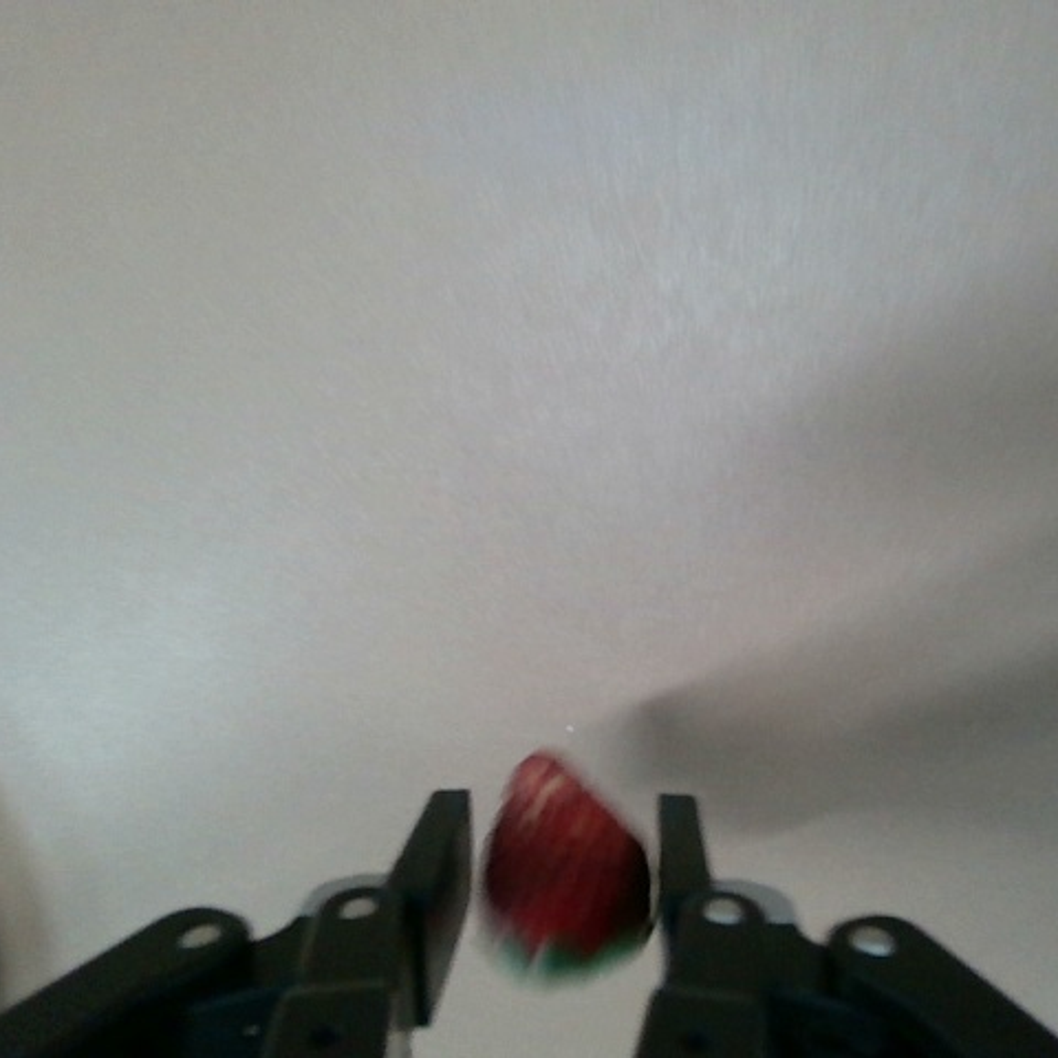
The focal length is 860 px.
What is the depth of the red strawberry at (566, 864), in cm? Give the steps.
True size ≈ 3.4 cm
Edge pixels: (566, 761), (566, 975)
Size in the image = 975 − 761 = 214 px
Depth = focal length × true size / size in the image = 860 × 3.4 / 214 = 13.7 cm
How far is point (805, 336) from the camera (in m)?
0.160
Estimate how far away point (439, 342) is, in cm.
18.5
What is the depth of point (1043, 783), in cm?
16.3
